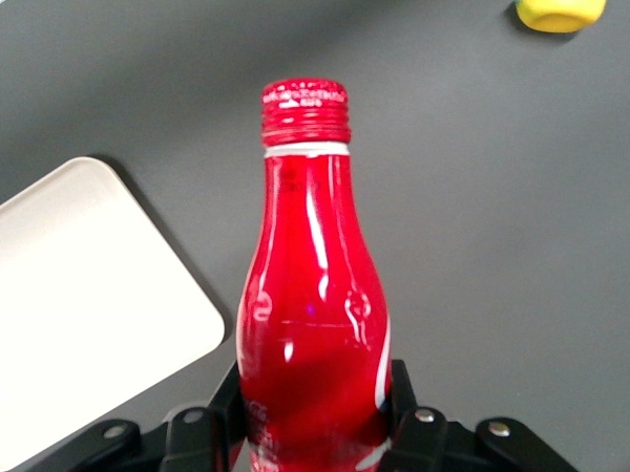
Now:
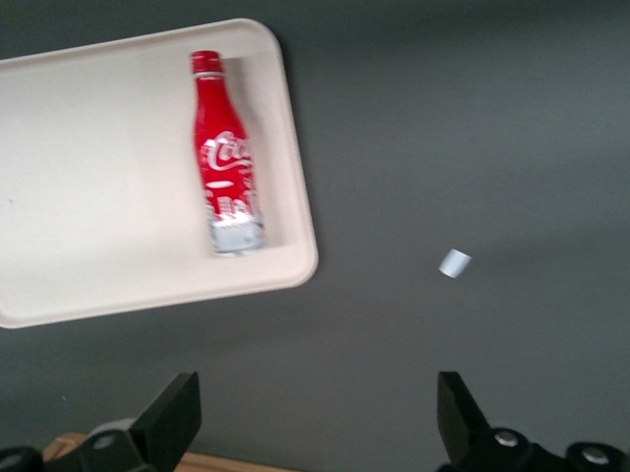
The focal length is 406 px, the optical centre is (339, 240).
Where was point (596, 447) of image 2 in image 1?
on the gripper
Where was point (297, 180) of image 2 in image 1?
[171, 261]
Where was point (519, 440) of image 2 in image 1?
on the gripper
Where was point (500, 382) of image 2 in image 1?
[423, 356]
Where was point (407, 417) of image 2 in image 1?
hidden
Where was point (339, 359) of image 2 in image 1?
hidden
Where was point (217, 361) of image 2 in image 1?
hidden
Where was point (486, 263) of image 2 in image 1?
hidden
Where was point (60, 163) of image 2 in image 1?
out of view
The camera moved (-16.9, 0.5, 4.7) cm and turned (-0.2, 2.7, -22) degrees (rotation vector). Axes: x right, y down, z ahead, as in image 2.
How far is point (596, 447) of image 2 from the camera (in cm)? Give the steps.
In image 1: it moves with the camera, so can't triangulate
Estimated depth ≈ 9.0 cm
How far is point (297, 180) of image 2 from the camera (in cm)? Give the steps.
In image 1: (171, 261)
Lens distortion: small
Corrected for the turn = (171, 261) rotated by (0.2, -2.7, 22) degrees = (153, 191)
Disparity in x = 153 − 297 = -144 px
Pixels from centre = 153 − 339 = -186 px
Depth = (focal length × move right − pixels from centre × move ahead) ÷ disparity = (406 × (-16.9) − (-186) × 4.7) ÷ (-144) = (-6861.4 − (-874.2)) ÷ (-144) = -5987.2 ÷ (-144) = 41.6 cm
